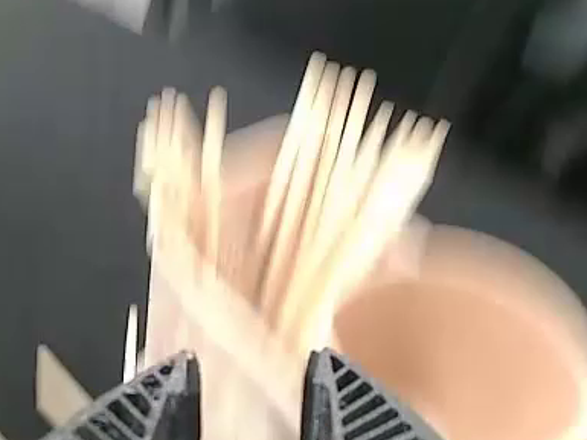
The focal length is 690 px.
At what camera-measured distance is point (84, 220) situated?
1.239ft

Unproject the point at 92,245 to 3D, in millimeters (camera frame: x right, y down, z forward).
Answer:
(-109, 14, 370)

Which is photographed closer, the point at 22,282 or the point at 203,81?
the point at 22,282

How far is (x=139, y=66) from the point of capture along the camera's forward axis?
0.445 m

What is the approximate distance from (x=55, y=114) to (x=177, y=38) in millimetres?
102

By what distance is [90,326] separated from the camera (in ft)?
1.133

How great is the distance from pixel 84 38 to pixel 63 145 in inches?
3.49

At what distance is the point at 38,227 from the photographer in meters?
0.370

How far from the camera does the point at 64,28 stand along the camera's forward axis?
0.452 m

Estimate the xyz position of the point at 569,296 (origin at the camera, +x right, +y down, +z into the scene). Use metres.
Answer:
(0.156, 0.044, 0.406)

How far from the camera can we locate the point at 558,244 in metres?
0.424

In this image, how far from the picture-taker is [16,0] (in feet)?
1.506

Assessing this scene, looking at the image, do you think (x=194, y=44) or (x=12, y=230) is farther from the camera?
(x=194, y=44)

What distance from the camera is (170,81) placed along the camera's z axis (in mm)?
443

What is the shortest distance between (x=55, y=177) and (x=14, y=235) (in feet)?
0.141

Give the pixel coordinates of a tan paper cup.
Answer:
(481, 364)

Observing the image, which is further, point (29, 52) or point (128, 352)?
point (29, 52)

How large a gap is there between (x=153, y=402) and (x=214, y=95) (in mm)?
352
